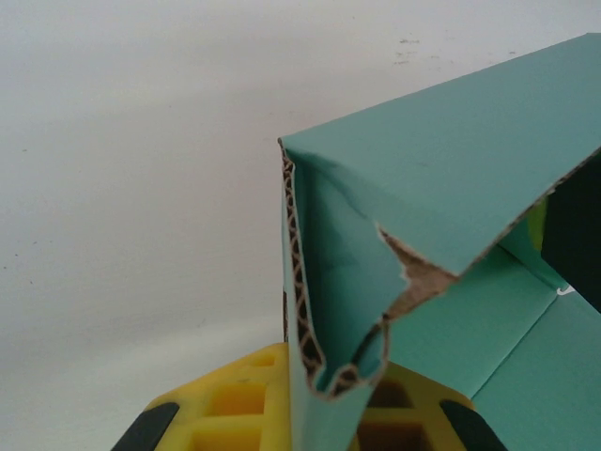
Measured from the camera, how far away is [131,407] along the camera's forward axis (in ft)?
0.640

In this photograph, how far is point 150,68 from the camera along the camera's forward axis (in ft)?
0.922

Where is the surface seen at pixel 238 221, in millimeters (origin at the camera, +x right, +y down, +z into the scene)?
(-39, -3, 248)

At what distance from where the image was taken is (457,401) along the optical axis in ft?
0.208

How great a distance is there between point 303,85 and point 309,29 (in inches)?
2.63

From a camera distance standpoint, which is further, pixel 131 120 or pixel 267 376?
pixel 131 120

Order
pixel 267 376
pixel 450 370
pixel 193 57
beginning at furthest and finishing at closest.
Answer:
pixel 193 57, pixel 450 370, pixel 267 376

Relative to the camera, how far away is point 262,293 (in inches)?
9.16

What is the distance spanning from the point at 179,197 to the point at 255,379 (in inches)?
7.65

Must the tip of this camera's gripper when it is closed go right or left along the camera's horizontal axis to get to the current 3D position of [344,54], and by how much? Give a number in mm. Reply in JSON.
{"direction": "right", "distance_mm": 40}

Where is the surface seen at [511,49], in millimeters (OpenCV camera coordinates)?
(224, -184, 381)

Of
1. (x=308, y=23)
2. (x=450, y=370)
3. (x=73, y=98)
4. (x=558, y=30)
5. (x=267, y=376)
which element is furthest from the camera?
(x=558, y=30)

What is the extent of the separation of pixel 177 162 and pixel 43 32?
0.483ft

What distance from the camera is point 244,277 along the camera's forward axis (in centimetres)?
23.4

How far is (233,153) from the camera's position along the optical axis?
26.7cm

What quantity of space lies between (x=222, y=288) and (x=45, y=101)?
0.593 ft

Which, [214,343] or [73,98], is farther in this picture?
[73,98]

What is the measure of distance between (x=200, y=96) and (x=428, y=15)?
0.846ft

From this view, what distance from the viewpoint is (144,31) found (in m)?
0.293

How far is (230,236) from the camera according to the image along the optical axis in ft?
0.797

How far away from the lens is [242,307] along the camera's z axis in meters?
0.227

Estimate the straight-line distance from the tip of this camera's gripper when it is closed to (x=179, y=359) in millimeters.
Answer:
141

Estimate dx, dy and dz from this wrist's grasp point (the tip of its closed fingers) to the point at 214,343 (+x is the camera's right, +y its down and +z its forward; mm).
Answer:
(-51, 35, 123)

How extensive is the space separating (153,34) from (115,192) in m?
0.144

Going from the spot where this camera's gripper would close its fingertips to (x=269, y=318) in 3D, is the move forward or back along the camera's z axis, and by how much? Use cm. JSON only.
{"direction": "forward", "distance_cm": 13.5}

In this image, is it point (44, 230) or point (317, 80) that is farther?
point (317, 80)

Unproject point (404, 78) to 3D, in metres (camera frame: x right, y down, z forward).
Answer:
(0.097, -0.134, 0.333)
